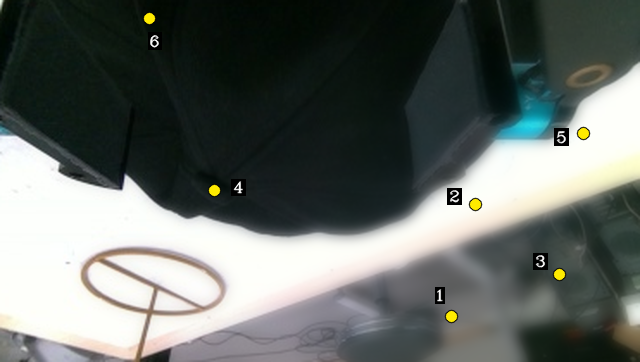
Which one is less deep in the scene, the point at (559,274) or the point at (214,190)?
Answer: Weighing the point at (559,274) against the point at (214,190) for camera distance, the nearer is the point at (214,190).
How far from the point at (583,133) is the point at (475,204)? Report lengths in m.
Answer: The point at (475,204) and the point at (583,133) sit about 0.099 meters from each other.
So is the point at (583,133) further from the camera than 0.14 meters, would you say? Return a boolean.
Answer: True
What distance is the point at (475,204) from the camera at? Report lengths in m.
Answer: Measured from the camera, the point at (475,204) is 0.343 meters away.
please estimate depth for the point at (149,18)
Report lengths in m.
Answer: The estimated depth of the point at (149,18) from the camera is 0.103 meters.
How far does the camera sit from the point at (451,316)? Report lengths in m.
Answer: The point at (451,316) appears at a camera distance of 2.098 meters.
